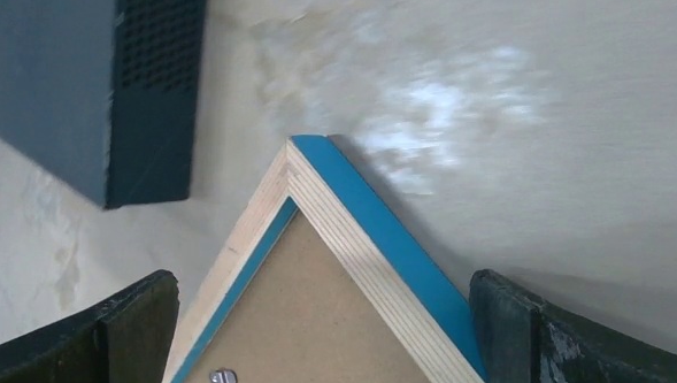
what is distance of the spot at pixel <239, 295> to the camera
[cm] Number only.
22.1

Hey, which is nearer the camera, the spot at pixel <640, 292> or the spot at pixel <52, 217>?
spot at pixel <640, 292>

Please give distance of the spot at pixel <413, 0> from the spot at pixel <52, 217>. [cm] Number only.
34.4

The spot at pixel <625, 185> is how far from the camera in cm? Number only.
12.5

